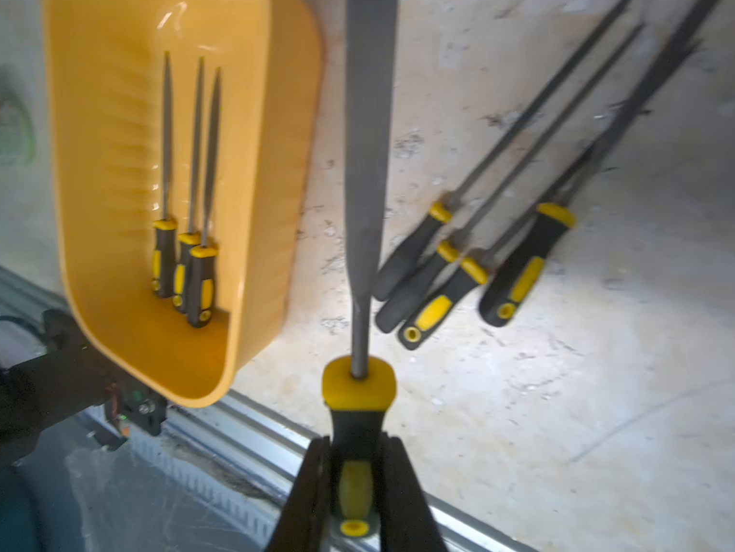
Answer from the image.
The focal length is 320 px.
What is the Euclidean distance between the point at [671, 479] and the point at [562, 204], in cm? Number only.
13.8
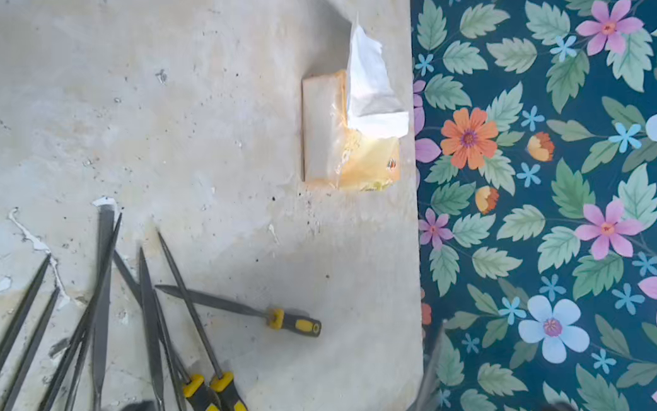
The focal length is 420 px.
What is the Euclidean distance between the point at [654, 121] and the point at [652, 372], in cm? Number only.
29.7
